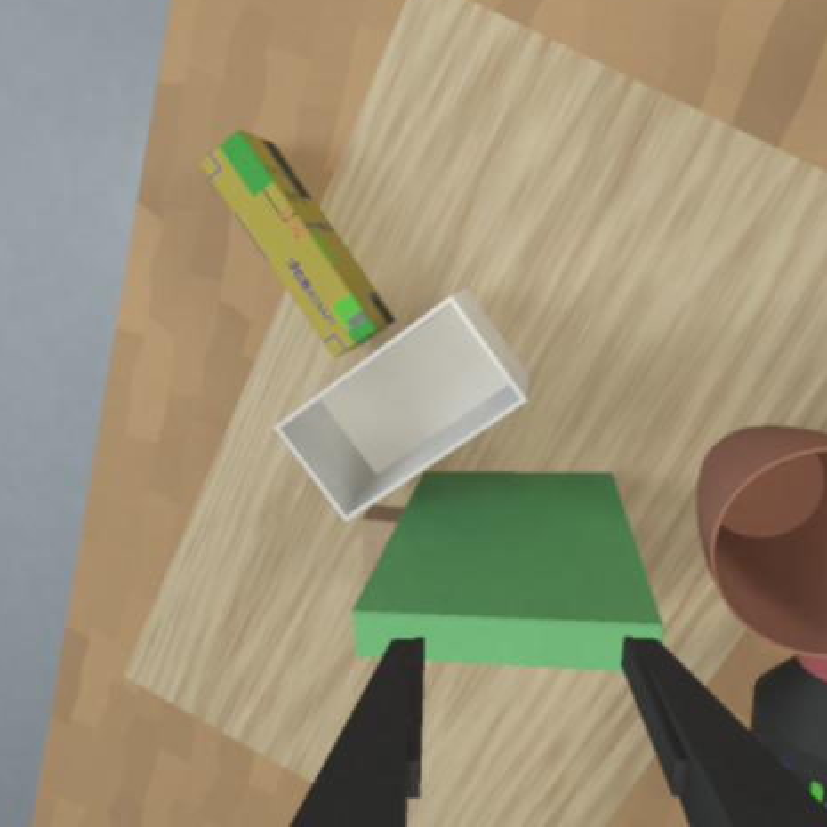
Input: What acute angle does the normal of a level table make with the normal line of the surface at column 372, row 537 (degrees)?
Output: about 1 deg
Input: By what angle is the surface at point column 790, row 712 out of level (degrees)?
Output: about 67 deg
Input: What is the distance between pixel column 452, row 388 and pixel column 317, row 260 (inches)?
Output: about 3.7 inches
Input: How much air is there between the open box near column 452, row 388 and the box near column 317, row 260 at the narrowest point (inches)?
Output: about 0.3 inches
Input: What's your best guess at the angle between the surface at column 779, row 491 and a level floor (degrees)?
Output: about 0 deg
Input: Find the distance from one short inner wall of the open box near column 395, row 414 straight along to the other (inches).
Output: about 3.8 inches
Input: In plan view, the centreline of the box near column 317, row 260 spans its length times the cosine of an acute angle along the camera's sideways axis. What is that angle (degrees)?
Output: about 55 deg
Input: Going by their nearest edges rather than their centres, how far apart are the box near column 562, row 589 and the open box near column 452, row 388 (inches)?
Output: about 0.4 inches
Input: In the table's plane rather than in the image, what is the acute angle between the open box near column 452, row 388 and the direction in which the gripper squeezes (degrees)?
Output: about 37 deg
